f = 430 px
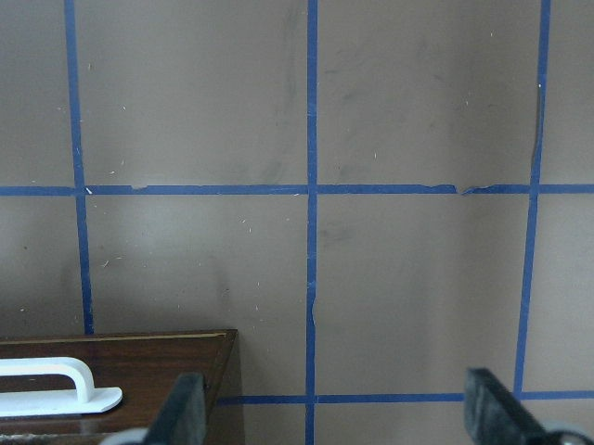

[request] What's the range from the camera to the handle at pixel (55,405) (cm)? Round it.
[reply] 34
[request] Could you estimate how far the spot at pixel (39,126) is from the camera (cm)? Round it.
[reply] 44
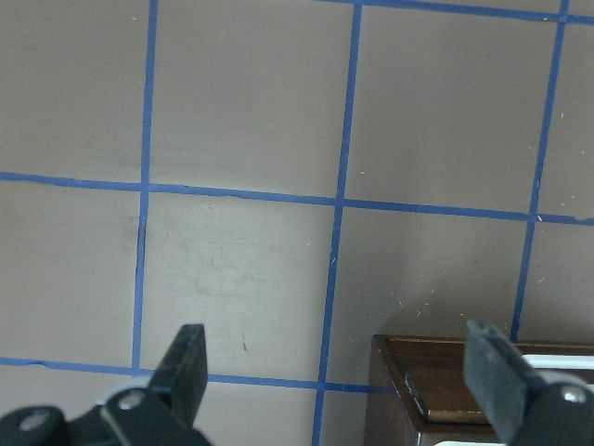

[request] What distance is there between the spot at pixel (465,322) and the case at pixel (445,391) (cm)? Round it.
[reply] 16
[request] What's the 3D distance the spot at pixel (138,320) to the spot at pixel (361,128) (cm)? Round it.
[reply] 36
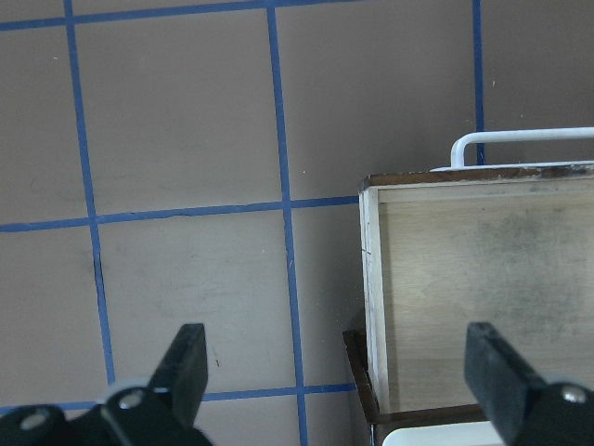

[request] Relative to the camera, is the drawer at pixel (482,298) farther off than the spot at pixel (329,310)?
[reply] Nope
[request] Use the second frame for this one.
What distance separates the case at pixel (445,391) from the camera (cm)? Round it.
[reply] 40
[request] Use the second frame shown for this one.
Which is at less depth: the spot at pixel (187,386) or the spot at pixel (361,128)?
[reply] spot at pixel (187,386)
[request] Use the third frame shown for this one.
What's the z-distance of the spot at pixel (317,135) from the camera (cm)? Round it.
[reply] 52
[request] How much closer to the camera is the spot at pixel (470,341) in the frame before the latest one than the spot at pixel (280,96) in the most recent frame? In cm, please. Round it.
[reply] 38
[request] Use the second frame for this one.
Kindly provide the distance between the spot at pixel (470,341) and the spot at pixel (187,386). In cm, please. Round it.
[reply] 9
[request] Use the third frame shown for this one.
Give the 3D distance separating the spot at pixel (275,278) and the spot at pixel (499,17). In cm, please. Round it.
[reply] 41
